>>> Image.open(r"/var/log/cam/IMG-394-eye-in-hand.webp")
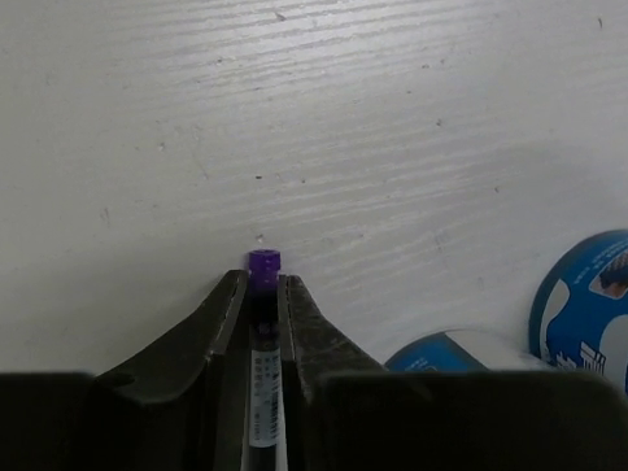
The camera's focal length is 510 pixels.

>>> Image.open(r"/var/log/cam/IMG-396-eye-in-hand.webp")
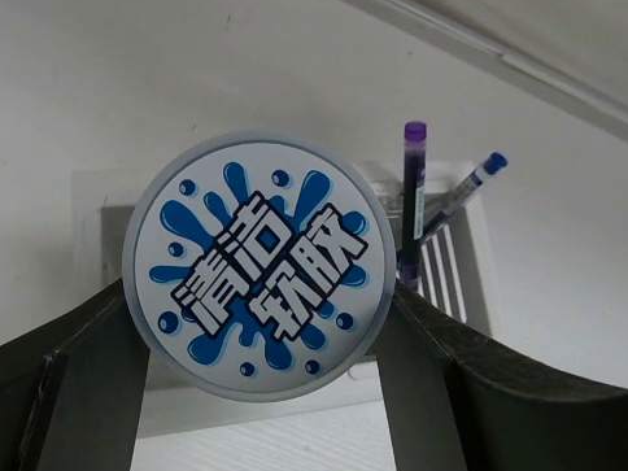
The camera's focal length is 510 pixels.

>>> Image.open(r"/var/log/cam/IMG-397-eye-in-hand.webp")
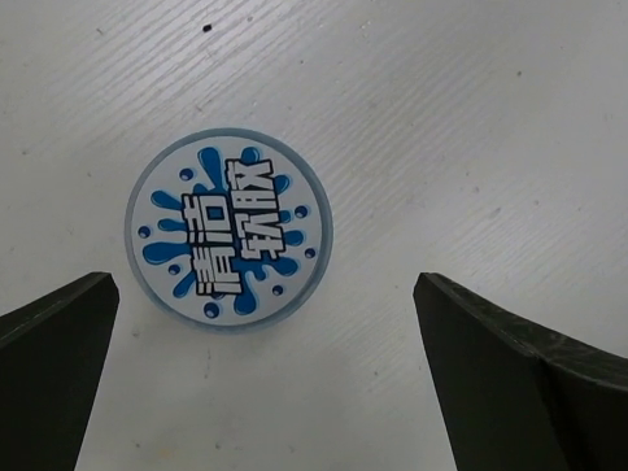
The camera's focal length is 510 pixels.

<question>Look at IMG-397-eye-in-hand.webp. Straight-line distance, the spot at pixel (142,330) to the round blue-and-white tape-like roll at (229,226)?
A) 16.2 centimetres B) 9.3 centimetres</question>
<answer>B</answer>
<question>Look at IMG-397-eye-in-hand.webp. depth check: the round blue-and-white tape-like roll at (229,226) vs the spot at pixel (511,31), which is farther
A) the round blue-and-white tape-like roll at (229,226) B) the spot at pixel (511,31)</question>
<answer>B</answer>
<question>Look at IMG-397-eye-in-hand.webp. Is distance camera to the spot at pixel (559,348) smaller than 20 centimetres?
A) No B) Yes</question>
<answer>B</answer>
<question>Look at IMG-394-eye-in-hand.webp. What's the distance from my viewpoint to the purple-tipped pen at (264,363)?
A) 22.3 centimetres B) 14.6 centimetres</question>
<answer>B</answer>
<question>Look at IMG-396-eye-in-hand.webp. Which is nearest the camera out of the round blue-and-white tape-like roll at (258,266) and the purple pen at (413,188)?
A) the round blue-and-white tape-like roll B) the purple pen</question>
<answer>A</answer>
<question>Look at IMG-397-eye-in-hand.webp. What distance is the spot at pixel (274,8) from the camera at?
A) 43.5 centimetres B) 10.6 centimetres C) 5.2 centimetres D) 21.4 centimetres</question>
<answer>D</answer>
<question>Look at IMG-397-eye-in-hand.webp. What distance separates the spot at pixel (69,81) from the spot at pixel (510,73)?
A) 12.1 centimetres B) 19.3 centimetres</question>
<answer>B</answer>
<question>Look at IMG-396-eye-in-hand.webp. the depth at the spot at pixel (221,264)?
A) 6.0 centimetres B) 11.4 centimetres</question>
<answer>B</answer>
